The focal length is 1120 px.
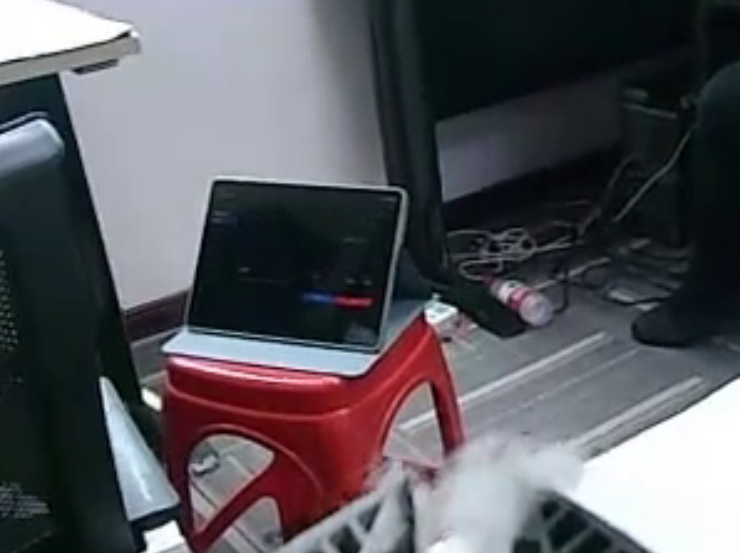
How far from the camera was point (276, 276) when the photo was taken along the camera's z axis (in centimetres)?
130.3

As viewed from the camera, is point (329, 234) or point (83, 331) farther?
point (329, 234)

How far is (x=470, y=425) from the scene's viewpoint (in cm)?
185.2

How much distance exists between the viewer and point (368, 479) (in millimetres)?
1240

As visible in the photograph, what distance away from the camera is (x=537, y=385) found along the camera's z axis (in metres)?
1.937

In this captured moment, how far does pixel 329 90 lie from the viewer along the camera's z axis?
7.289ft

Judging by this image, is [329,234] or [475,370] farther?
[475,370]

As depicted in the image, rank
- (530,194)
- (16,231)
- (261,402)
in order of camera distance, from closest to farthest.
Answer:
(16,231) → (261,402) → (530,194)

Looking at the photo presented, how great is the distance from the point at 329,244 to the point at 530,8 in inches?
43.64

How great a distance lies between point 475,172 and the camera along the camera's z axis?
243.1 centimetres

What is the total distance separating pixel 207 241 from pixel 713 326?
1080 millimetres

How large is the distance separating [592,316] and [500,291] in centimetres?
18.6

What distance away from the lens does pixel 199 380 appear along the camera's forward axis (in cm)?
125.6

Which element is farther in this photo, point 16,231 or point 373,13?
point 373,13

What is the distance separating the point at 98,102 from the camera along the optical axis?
202.4cm

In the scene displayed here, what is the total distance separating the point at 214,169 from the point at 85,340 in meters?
1.626

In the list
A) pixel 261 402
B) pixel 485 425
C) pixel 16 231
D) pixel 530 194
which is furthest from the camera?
pixel 530 194

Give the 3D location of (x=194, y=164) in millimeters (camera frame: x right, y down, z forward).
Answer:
(-323, -207, 2131)

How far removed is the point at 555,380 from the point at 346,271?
784 mm

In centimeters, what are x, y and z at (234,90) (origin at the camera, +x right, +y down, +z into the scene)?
(-25.0, -34.7, 213.2)

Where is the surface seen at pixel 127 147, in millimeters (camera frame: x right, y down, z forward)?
(-429, -230, 2064)

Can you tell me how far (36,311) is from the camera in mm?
509

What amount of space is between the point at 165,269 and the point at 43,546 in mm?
1537
